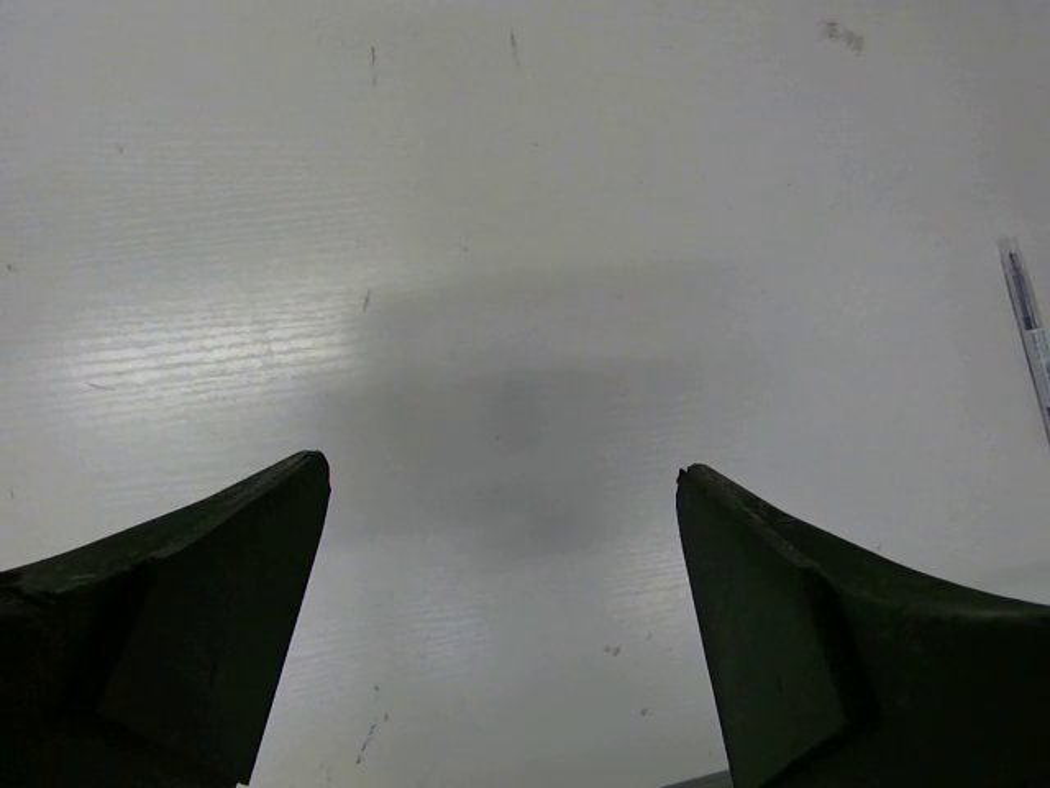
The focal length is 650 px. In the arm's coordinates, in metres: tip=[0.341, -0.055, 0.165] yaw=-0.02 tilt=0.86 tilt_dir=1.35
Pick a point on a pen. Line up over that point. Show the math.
Pen: at (1026, 311)
Going straight down, the gripper lands at: (438, 421)
Gap right in the image ≈ 0.337 m
Gap up in the image ≈ 0.062 m
Image right, in the arm's axes = (cos(yaw), sin(yaw)) = (cos(-0.02), sin(-0.02)) = (1.000, -0.020)
Image up, in the arm's axes = (-sin(yaw), cos(yaw)) = (0.020, 1.000)
Move = gap right × image right + gap up × image up = 0.337 × (1.000, -0.020) + 0.062 × (0.020, 1.000) = (0.338, 0.055) m
Target = tip + move = (0.341, -0.055) + (0.338, 0.055) = (0.679, 0.000) m
Distance to move = √(0.338² + 0.055²) = 0.342 m
Lined up already (within 0.02 m)? 0.342 ≥ 0.02, so no
